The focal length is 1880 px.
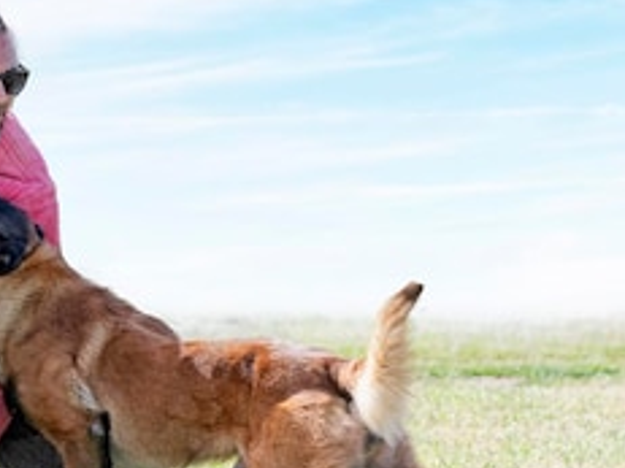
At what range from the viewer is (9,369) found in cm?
790

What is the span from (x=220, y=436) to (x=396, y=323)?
1022 mm

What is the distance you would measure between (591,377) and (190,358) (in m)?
15.3

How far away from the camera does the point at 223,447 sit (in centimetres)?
752

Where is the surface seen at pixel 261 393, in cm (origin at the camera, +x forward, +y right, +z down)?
(734, -20, 63)

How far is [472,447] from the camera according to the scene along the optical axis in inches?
589

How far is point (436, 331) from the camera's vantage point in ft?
113

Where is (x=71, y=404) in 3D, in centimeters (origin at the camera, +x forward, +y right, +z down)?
(777, -100, 71)

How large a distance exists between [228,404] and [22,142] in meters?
1.80

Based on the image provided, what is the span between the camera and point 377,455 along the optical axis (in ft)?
23.8

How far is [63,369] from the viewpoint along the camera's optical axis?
7.79 metres

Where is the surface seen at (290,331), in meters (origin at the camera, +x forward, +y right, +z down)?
(34.10, -0.39, 1.77)

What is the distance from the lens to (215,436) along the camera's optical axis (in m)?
7.50

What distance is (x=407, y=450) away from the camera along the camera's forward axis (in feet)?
24.3

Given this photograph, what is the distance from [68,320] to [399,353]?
1642 millimetres

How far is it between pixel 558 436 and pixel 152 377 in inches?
331

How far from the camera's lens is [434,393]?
20308mm

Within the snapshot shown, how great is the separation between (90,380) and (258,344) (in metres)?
0.75
